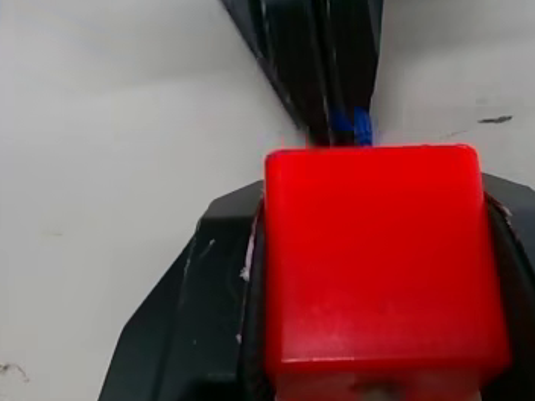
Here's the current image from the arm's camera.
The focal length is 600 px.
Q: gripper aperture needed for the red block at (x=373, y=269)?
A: 2.8 centimetres
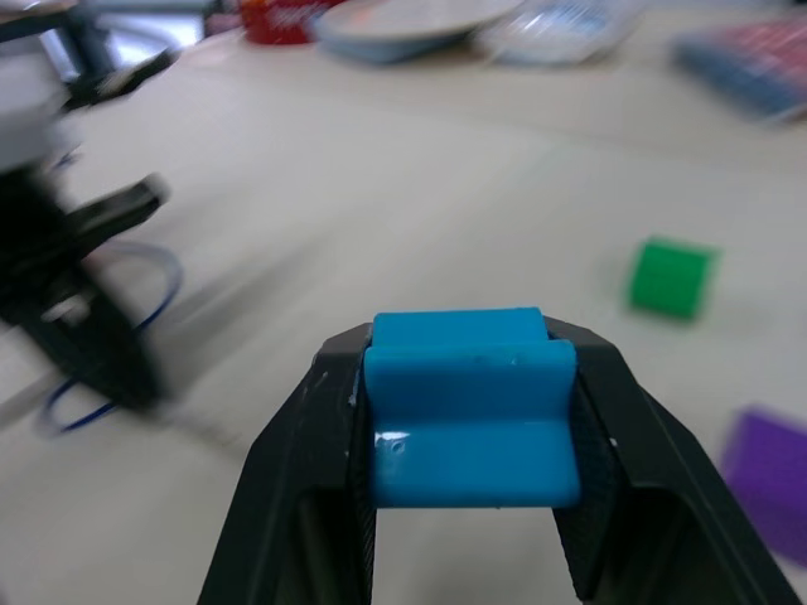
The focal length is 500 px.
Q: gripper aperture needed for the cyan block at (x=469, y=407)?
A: 2.9 centimetres
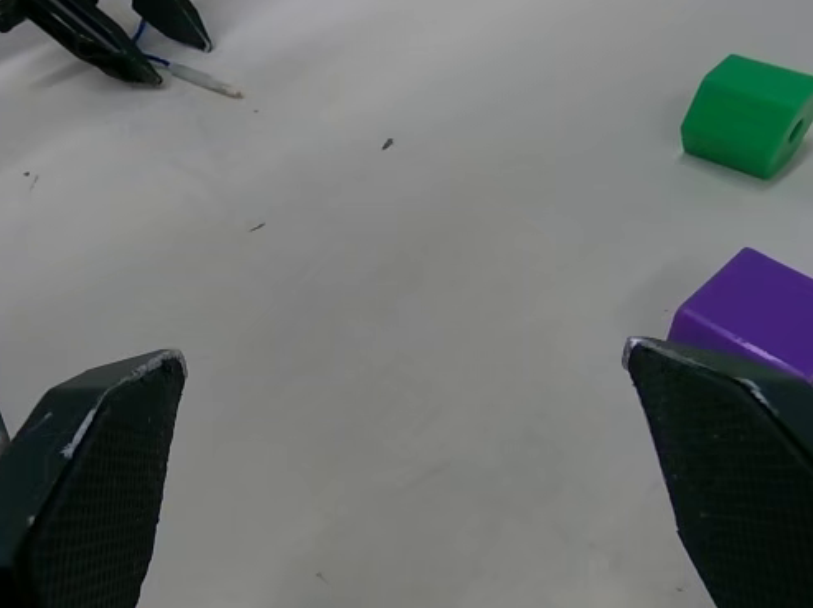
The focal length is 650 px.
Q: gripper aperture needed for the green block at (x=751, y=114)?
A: 3.5 centimetres
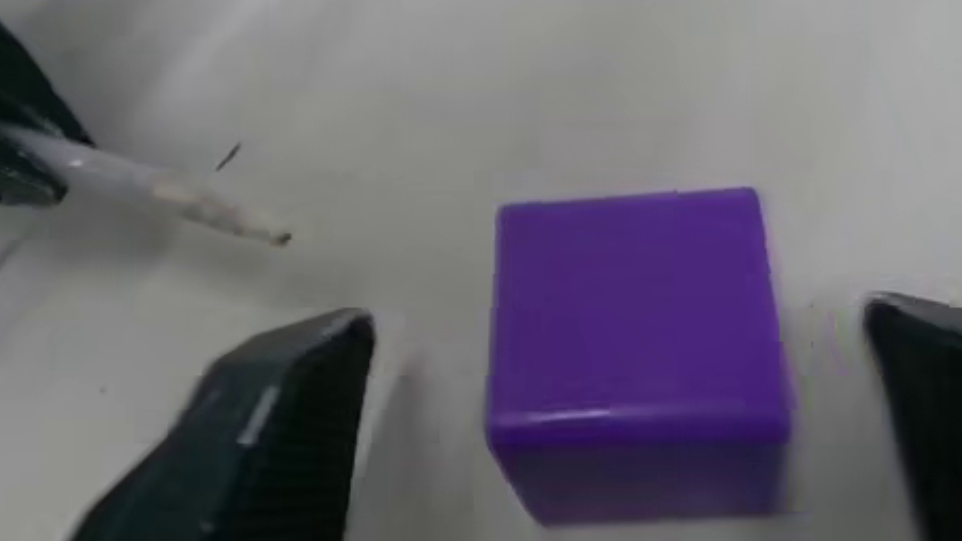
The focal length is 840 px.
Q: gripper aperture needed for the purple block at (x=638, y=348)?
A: 2.9 centimetres
